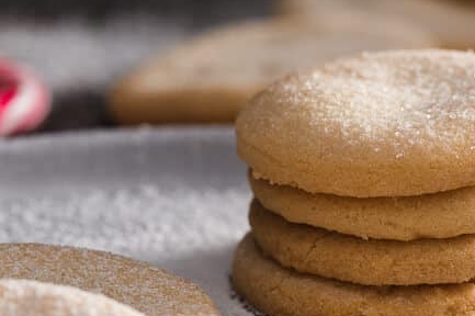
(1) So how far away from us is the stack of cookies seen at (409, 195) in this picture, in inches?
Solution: 16.0
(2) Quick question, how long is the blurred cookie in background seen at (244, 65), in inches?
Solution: 2.9
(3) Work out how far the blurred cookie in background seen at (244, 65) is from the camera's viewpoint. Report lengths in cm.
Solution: 54.8
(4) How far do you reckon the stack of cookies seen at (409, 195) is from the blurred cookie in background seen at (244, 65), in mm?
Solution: 149
